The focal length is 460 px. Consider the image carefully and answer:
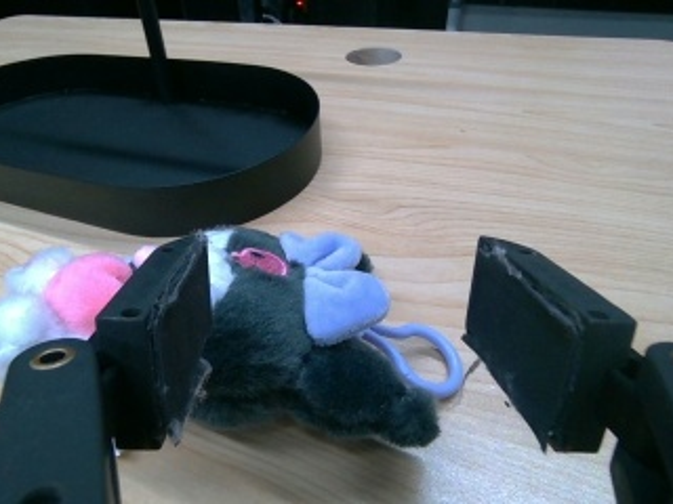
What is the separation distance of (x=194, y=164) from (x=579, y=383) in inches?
9.72

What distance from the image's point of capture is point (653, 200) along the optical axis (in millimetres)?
238

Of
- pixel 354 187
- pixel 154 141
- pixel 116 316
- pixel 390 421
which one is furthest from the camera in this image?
pixel 154 141

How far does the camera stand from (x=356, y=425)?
122 millimetres

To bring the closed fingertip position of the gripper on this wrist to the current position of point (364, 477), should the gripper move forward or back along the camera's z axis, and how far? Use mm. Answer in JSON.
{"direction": "forward", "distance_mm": 23}

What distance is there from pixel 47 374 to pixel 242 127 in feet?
0.882

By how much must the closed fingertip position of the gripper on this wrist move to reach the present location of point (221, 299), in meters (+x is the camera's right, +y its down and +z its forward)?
(-0.031, 0.006, 0.006)

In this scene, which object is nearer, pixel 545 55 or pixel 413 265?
pixel 413 265

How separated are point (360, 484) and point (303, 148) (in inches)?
6.41

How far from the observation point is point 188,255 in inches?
3.41

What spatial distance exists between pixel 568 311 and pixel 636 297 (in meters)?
0.142

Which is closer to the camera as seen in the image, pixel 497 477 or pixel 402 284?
pixel 497 477

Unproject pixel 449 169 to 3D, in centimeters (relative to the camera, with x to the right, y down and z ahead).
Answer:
(6.3, -4.7, 26.6)

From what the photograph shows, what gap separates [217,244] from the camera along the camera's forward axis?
0.141 meters

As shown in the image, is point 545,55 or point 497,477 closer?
point 497,477

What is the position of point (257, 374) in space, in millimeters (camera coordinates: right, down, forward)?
(-22, 34, 124)

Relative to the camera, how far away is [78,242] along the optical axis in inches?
8.71

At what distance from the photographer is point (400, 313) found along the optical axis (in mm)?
184

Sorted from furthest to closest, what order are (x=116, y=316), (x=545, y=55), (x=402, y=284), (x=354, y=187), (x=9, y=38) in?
(x=9, y=38) > (x=545, y=55) > (x=354, y=187) > (x=402, y=284) > (x=116, y=316)

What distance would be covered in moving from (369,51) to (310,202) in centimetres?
24.5

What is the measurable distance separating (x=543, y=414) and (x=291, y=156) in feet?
0.586

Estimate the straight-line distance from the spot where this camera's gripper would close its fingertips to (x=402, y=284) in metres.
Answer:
0.089

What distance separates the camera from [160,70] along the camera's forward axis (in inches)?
12.91

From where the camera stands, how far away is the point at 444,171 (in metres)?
0.264

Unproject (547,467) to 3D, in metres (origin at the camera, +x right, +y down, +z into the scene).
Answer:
(0.062, 0.063, 0.138)

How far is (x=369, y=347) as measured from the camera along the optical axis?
0.431 ft

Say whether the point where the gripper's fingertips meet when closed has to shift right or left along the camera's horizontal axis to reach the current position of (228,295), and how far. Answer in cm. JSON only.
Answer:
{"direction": "left", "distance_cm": 3.0}
